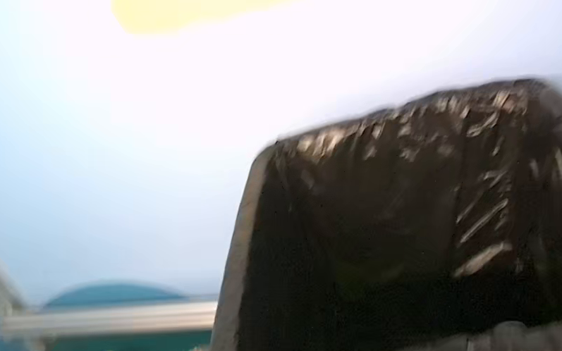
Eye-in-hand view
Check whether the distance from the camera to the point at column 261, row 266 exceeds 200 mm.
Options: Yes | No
Yes
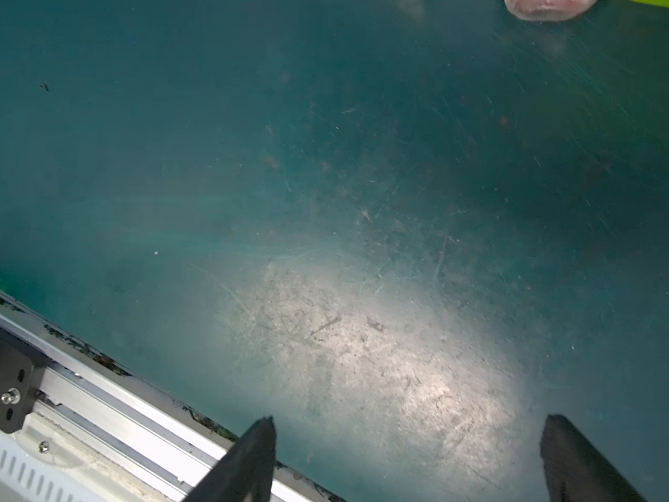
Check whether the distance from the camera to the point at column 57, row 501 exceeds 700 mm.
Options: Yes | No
No
